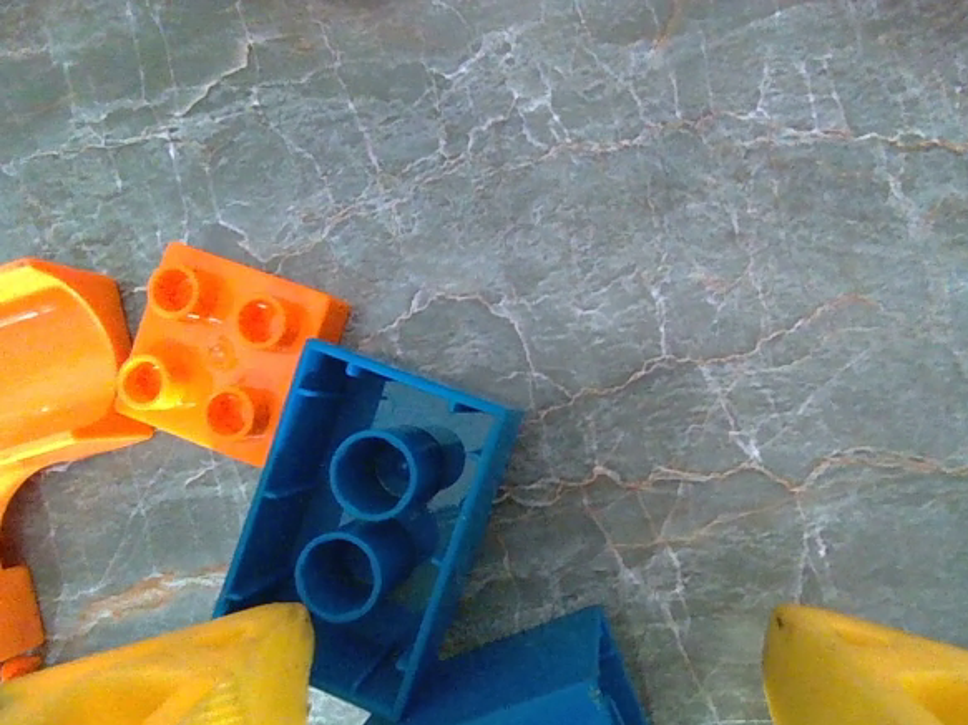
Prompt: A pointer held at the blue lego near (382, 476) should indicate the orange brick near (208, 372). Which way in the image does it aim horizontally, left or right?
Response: left

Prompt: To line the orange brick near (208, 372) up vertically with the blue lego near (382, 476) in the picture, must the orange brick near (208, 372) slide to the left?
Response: no

